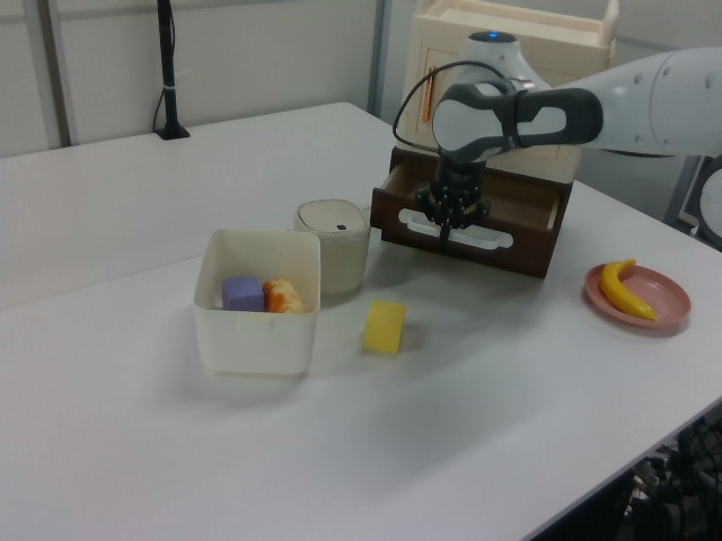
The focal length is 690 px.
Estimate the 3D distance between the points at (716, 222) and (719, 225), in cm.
0.4
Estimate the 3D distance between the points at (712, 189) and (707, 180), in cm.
1.3
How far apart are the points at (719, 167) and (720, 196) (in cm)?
2.9
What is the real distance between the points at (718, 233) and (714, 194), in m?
0.037
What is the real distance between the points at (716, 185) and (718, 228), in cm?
3.8
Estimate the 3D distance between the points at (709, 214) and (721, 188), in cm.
2.9
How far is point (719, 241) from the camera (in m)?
0.625
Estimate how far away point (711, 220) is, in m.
0.616
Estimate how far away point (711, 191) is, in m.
0.610
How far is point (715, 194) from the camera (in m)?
0.604
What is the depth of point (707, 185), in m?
0.616
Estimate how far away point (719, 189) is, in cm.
60.0
